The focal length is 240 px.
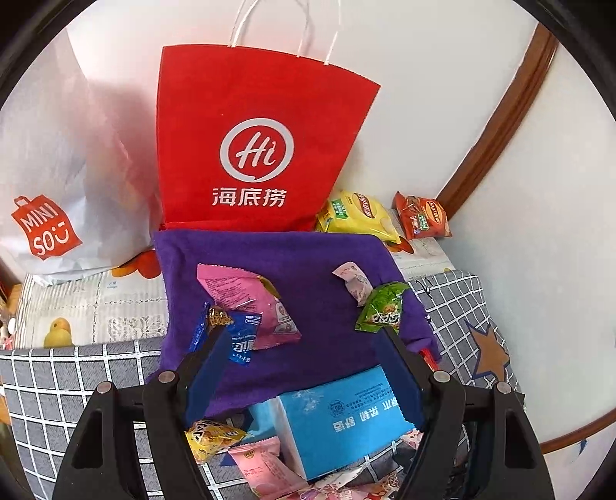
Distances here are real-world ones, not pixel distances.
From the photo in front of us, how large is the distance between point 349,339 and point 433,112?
463 millimetres

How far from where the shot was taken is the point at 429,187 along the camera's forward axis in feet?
1.830

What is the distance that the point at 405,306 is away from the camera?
1.085 feet

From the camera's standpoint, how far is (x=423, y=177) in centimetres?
51.8

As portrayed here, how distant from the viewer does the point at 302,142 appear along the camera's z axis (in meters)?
0.243

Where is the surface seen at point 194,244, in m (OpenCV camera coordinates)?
(-0.142, -0.030, 0.285)

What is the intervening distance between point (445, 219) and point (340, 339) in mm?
486

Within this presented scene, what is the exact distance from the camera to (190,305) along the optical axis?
23.7 cm

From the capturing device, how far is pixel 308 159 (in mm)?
266

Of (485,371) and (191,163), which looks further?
(485,371)

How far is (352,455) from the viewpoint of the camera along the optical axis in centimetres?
16.0

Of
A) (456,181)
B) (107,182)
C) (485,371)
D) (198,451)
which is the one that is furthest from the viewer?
(456,181)

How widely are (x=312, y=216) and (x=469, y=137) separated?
1.609 ft

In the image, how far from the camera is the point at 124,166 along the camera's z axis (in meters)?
0.203

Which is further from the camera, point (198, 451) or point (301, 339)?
point (301, 339)

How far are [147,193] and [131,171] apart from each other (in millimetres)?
45

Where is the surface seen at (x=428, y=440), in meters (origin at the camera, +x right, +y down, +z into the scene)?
(0.033, 0.046, 0.044)

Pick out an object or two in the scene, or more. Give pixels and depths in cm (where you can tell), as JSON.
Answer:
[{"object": "small blue packet", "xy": [241, 340], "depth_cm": 20.3}, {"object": "green packet", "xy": [381, 308], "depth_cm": 30.5}, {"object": "pink packet", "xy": [246, 300], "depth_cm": 22.6}, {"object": "purple cloth", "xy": [308, 254], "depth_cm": 36.0}, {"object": "pale wrapper", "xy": [352, 281], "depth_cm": 34.2}, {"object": "white Miniso bag", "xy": [58, 185]}]
